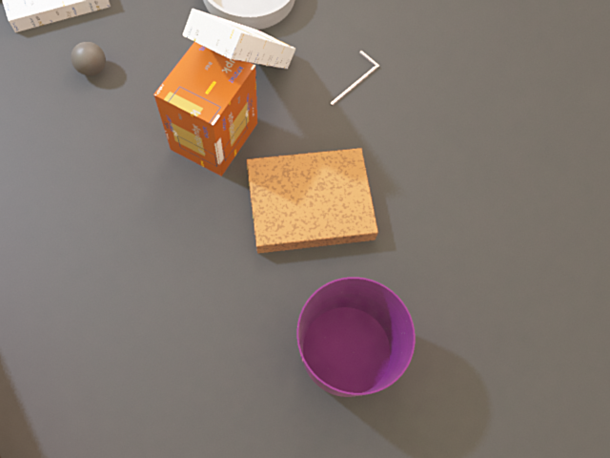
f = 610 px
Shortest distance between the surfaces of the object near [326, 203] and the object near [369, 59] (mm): 75
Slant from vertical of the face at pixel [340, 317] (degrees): 90
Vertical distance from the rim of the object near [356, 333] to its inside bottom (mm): 77
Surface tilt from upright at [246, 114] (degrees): 0
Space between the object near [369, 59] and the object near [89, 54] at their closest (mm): 279
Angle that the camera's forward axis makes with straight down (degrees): 22
